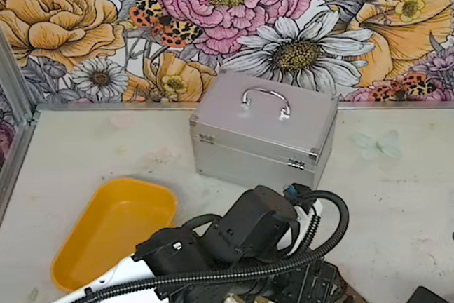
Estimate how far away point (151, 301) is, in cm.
48.5
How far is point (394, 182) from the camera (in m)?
1.115
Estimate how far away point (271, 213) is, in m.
0.547
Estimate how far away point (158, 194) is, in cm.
100.6
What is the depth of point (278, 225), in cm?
55.7
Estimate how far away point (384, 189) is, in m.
1.099
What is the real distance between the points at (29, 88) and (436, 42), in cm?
93.3
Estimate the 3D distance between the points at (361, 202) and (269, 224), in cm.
55.9
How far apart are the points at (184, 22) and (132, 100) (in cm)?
27.2
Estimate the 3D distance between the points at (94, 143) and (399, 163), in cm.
66.7
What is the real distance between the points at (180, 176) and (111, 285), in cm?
65.4
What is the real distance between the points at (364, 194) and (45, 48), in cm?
75.6
